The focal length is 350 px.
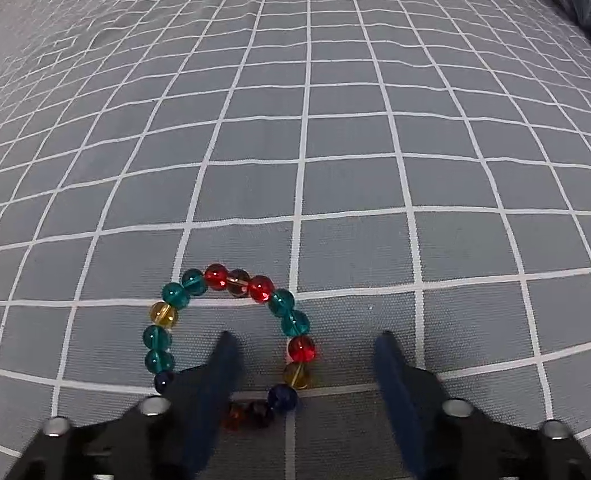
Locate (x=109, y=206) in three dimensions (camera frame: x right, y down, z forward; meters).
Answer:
(-0.097, -0.018, 0.162)

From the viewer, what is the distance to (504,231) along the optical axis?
0.140m

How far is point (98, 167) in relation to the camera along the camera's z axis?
0.591 ft

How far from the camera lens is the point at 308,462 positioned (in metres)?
0.097

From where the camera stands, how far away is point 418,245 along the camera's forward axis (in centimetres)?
13.9

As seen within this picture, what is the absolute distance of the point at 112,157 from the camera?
0.184 m

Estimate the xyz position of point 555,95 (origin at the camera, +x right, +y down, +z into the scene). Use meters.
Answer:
(0.215, -0.125, 0.210)

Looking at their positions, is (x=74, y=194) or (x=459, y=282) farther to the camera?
(x=74, y=194)

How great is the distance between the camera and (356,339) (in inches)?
4.69

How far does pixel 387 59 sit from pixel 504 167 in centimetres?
12.8

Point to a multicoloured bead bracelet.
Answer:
(234, 334)

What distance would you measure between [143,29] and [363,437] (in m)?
0.404

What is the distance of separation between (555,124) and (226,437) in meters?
0.273

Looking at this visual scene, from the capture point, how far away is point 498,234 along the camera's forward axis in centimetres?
13.9

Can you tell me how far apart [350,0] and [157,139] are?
27.1 cm

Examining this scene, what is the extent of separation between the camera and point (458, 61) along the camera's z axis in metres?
0.232

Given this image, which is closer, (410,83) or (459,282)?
(459,282)

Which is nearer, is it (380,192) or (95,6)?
(380,192)
